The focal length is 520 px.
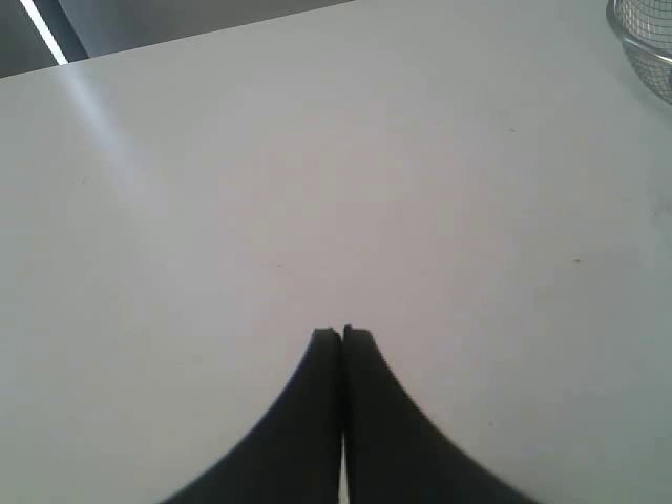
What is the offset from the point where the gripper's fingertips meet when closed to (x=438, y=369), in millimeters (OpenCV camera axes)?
(49, 37, 134)

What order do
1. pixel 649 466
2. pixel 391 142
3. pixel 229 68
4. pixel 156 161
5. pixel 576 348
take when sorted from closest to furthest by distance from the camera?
pixel 649 466 → pixel 576 348 → pixel 391 142 → pixel 156 161 → pixel 229 68

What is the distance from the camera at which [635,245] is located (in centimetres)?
28.9

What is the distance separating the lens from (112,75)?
2.061 ft

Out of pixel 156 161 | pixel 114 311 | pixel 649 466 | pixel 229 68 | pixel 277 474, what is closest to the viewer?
pixel 277 474

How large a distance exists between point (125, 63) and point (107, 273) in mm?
395

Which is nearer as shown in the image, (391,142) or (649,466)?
(649,466)

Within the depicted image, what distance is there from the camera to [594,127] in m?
0.375

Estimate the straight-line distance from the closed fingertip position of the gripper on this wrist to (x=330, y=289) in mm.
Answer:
185

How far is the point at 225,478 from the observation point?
0.064m

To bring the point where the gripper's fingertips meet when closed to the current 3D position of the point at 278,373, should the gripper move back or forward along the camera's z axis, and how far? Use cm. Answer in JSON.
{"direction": "forward", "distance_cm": 14.8}

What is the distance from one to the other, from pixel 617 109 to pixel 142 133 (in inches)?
16.12

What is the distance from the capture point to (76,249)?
1.245ft

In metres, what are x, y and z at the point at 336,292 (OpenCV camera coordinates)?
(0.001, 0.037, 0.302)

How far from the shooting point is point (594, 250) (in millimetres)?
291

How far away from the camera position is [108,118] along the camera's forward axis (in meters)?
0.539

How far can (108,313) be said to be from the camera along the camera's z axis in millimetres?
324

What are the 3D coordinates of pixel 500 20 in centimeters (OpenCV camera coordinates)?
(17.0, -21.4, 53.7)

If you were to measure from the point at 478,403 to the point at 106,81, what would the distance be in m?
0.567

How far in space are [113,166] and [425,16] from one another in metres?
0.369

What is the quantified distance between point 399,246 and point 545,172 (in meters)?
0.115

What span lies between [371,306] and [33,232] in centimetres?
28.3

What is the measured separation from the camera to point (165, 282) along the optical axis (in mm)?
336

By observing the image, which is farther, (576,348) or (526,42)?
(526,42)

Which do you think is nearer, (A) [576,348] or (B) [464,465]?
(B) [464,465]

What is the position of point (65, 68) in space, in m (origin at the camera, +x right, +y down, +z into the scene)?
(-0.348, -0.206, 0.675)

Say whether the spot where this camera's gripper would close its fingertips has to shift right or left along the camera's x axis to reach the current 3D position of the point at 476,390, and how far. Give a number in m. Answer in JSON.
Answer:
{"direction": "right", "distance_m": 0.064}
